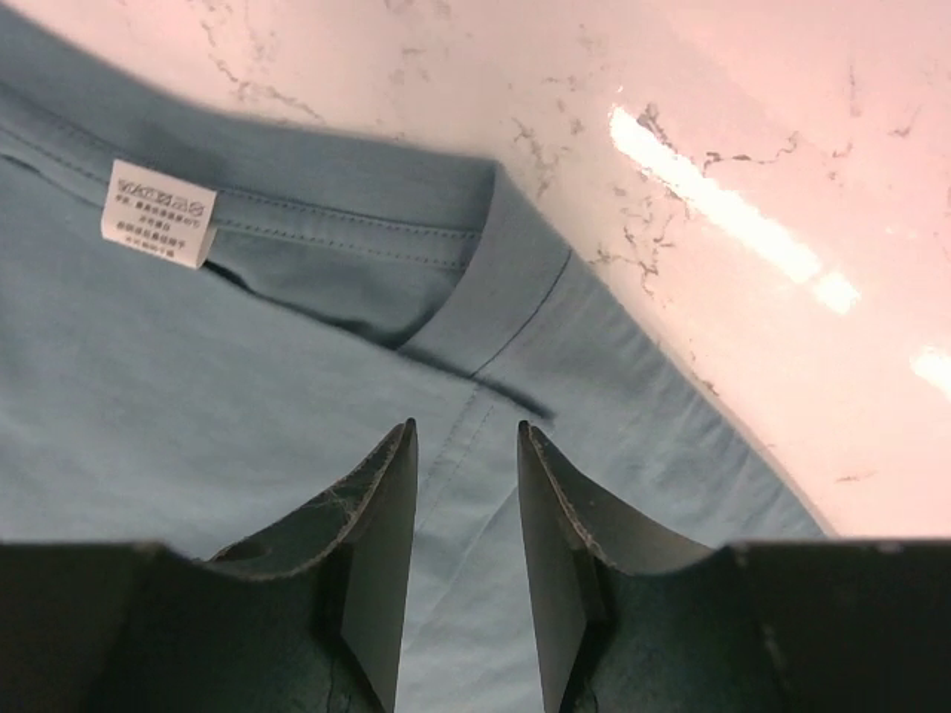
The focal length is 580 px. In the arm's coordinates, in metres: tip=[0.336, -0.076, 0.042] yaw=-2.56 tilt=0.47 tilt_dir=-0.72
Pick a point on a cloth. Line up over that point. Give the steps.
Cloth: pixel (381, 285)
Where the gripper would land: (478, 390)
Error right in the image ≈ -0.028 m
Error up in the image ≈ 0.033 m
Image right, in the arm's axes = (cos(yaw), sin(yaw)) = (cos(-2.56), sin(-2.56)) = (-0.836, -0.549)
Image up, in the arm's axes = (-sin(yaw), cos(yaw)) = (0.549, -0.836)
Move = error right × image right + error up × image up = -0.028 × (-0.836, -0.549) + 0.033 × (0.549, -0.836) = (0.042, -0.012) m
New position = tip + move = (0.336, -0.076) + (0.042, -0.012) = (0.378, -0.088) m
Length of the move = √(0.042² + (-0.012)²) = 0.044 m
Lined up to begin with (within 0.02 m)? 0.044 ≥ 0.02, so no
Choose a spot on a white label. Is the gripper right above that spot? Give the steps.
White label: pixel (156, 214)
Where the gripper would land: (478, 390)
Error right in the image ≈ -0.086 m
Error up in the image ≈ 0.053 m
Image right, in the arm's axes = (cos(yaw), sin(yaw)) = (cos(-2.56), sin(-2.56)) = (-0.836, -0.549)
Image up, in the arm's axes = (-sin(yaw), cos(yaw)) = (0.549, -0.836)
Move = error right × image right + error up × image up = -0.086 × (-0.836, -0.549) + 0.053 × (0.549, -0.836) = (0.101, 0.003) m
New position = tip + move = (0.336, -0.076) + (0.101, 0.003) = (0.437, -0.073) m
Length of the move = √(0.101² + 0.003²) = 0.101 m
Lined up (within 0.02 m)? 0.101 ≥ 0.02, so no
